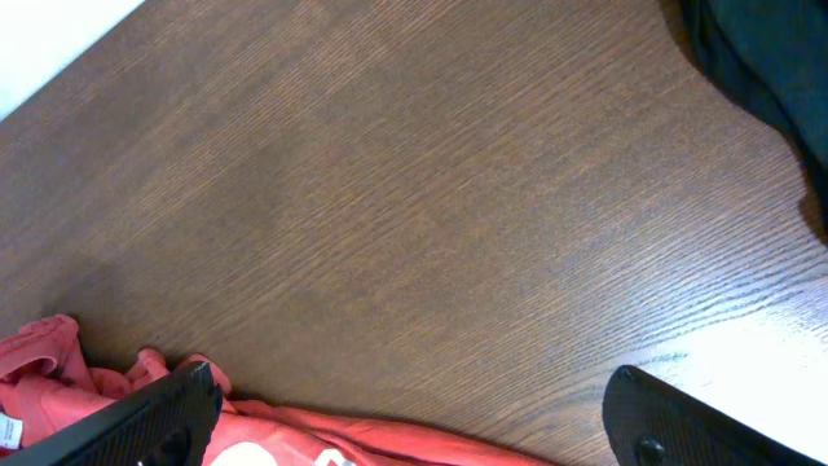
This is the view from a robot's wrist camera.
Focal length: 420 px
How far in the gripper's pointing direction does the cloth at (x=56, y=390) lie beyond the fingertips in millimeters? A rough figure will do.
141 mm
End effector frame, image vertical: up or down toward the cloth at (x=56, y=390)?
Down
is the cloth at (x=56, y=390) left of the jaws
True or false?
True
